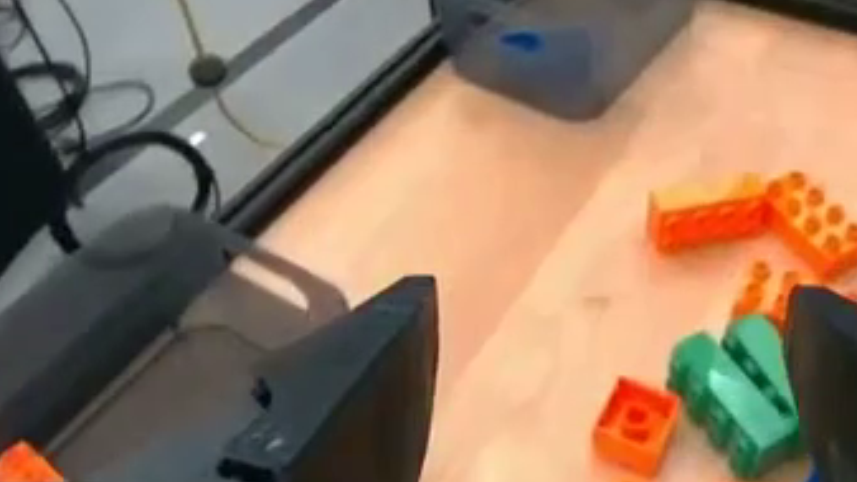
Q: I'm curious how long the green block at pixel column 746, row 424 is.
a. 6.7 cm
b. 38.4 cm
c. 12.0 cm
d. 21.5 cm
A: a.
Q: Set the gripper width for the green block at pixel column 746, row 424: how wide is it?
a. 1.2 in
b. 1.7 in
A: a.
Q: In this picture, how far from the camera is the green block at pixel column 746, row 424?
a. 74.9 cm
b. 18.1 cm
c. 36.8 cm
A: c.
